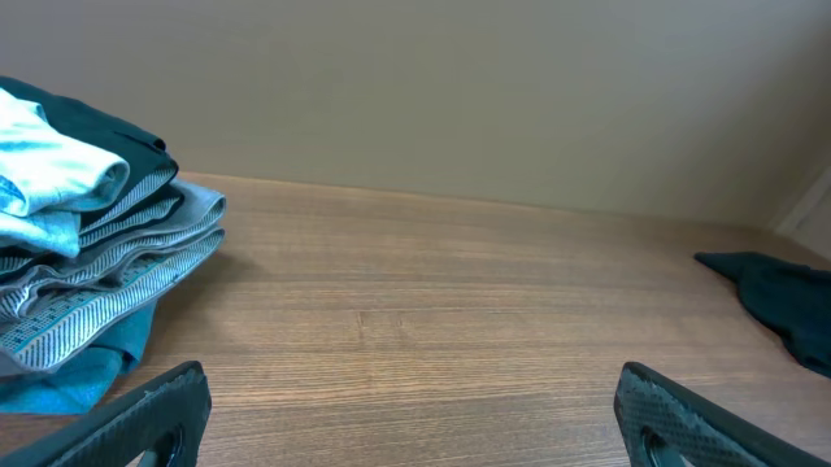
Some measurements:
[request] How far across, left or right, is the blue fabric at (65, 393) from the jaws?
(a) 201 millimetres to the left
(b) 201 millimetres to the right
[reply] (a) 201 millimetres to the left
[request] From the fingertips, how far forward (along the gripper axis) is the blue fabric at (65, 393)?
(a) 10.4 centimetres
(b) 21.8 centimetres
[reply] (a) 10.4 centimetres
